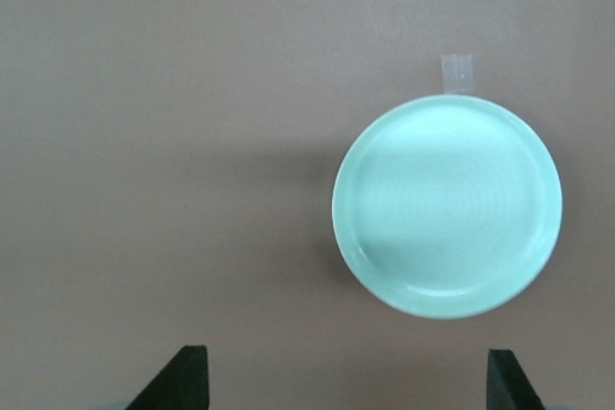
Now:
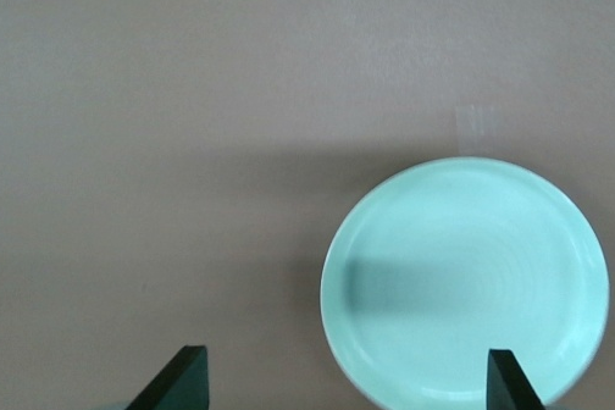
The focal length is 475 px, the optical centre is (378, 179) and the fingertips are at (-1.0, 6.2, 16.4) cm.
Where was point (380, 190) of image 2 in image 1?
[377, 124]
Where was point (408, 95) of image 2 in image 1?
[402, 46]
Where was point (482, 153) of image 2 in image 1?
[462, 92]
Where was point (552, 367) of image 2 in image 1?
[519, 266]
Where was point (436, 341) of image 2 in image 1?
[425, 249]
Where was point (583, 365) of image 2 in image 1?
[544, 262]
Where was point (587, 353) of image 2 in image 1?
[546, 253]
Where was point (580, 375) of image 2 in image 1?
[541, 269]
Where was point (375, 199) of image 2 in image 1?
[374, 131]
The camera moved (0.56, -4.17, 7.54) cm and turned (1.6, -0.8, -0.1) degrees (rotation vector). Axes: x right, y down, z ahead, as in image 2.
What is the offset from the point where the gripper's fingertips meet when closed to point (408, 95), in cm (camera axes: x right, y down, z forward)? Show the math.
In image 1: (402, 46)
Lens distortion: small
Without the rotation = (402, 46) rotated by (-1.6, 0.8, 0.1) degrees = (409, 60)
Disparity in y = 60 - 95 = -35 px
Pixels from centre = 60 - 179 = -119 px
Depth = (focal length × move down - pixels from centre × move ahead) / disparity = (475 × (-4.17) - (-119) × 7.54) / (-35) = (-1980.75 - (-897.26)) / (-35) = -1083.49 / (-35) = 31.0 cm
Right of the camera = (x - centre x) × depth / focal length = (408 - 378) × 31.0 / 475 = 2.0 cm
Down from the camera = (y - centre y) × depth / focal length = (95 - 179) × 31.0 / 475 = -5.5 cm
From the fingertips = (right, down, depth) - fingertips = (2.0, -5.5, 31.0) - (-1.0, 6.2, 16.4) = (3.0, -11.7, 14.6) cm
Between the fingers? no
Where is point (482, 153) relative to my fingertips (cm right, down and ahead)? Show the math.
In image 1: (462, 92)
Lens distortion: small
Without the rotation = (462, 92) rotated by (-1.6, 0.8, 0.1) degrees = (469, 106)
Disparity in y = 106 - 153 = -47 px
Pixels from centre = 106 - 179 = -73 px
Depth = (focal length × move down - pixels from centre × move ahead) / disparity = (475 × (-4.17) - (-73) × 7.54) / (-47) = (-1980.75 - (-550.42)) / (-47) = -1430.33 / (-47) = 30.4 cm
Right of the camera = (x - centre x) × depth / focal length = (482 - 378) × 30.4 / 475 = 6.7 cm
Down from the camera = (y - centre y) × depth / focal length = (153 - 179) × 30.4 / 475 = -1.7 cm
From the fingertips = (right, down, depth) - fingertips = (6.7, -1.7, 30.4) - (-1.0, 6.2, 16.4) = (7.7, -7.9, 14.0) cm
Between the fingers? no
